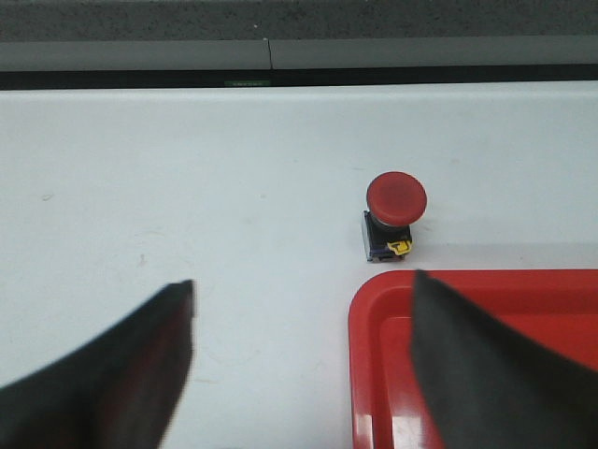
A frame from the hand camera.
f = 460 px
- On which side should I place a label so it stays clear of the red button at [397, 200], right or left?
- left
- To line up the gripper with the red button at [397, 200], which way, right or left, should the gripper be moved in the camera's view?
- right
